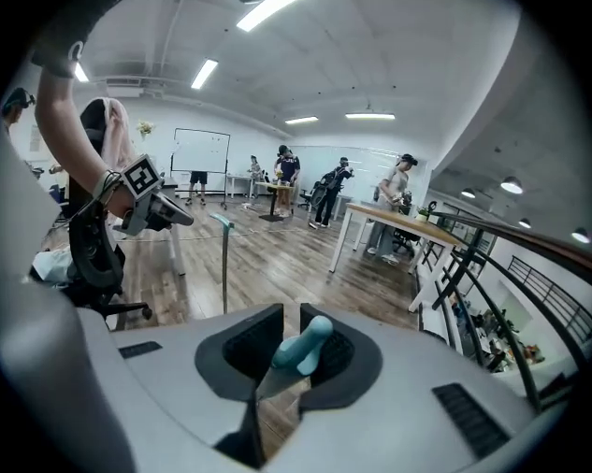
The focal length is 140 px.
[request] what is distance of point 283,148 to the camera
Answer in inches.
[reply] 108.3 in.
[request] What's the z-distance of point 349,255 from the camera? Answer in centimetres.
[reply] 197.8 cm.
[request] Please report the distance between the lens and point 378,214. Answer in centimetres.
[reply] 109.3 cm.
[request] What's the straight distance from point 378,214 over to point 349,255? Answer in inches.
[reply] 39.5 in.
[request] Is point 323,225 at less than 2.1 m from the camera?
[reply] No.
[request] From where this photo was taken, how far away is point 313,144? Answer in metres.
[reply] 4.923 m.
